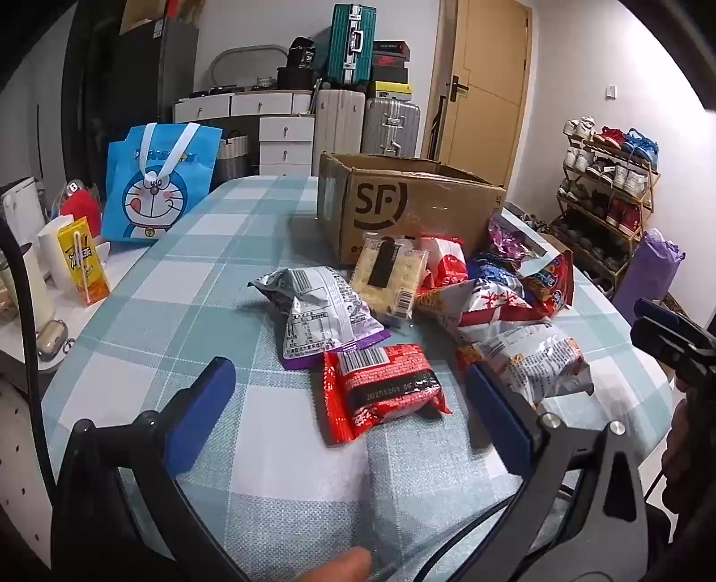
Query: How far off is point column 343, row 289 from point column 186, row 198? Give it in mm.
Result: It's about 552 mm.
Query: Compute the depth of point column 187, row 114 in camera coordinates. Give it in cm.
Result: 168.8 cm or so.
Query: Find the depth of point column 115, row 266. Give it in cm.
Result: Roughly 48.7 cm.
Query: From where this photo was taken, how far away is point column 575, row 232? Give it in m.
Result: Point column 575, row 232 sits about 1.551 m away.
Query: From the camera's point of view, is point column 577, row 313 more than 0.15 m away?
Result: yes
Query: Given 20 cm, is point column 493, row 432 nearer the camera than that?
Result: yes
